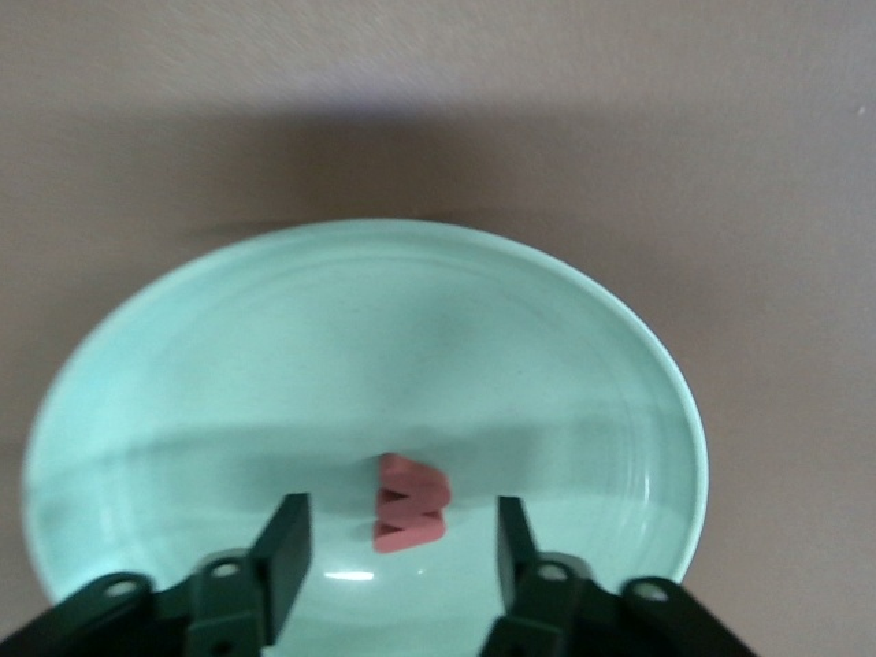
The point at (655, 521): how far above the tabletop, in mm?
19 millimetres.

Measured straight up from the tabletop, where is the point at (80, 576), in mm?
25 millimetres.

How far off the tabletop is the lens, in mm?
150 millimetres.

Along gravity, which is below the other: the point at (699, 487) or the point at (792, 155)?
The point at (792, 155).

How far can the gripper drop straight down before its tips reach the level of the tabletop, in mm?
21 millimetres.

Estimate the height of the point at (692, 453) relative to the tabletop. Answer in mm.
25 millimetres.

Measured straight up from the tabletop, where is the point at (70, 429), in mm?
25 millimetres.

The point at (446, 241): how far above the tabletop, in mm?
23 millimetres.

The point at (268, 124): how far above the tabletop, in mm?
0 millimetres.

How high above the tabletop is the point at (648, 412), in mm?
17 millimetres.

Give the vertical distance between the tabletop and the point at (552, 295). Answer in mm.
16 millimetres.

